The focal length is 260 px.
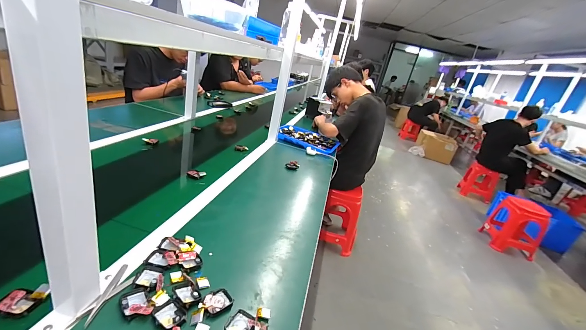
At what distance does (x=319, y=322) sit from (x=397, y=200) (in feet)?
5.473

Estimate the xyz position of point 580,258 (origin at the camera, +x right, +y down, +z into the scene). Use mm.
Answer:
(2139, 694, 1970)

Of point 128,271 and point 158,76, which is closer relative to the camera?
point 128,271

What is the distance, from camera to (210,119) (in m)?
1.359

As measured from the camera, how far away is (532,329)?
53.07 inches

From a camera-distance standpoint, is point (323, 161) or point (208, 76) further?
point (208, 76)

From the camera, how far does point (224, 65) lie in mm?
2084

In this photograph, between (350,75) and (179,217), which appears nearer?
(179,217)

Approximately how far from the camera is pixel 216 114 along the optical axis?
1.404 meters

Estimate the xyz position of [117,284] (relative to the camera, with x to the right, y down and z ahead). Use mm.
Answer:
(-279, 189, 421)

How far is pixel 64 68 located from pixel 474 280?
209.7cm

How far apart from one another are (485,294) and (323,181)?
130.0 centimetres

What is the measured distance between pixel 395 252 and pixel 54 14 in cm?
197.0

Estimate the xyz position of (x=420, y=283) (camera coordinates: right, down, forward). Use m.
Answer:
(0.760, 0.706, 1.582)

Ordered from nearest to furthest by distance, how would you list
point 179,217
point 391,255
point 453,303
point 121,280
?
point 121,280
point 179,217
point 453,303
point 391,255

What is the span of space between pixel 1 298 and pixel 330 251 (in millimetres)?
1537

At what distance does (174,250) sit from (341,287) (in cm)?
118.4

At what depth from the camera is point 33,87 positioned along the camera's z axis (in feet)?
0.829

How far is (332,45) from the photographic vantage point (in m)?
2.417

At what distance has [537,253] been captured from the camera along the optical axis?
190.5 cm

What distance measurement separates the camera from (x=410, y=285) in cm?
143.3

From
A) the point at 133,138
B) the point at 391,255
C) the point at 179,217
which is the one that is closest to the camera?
the point at 179,217

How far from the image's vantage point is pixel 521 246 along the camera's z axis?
1912mm
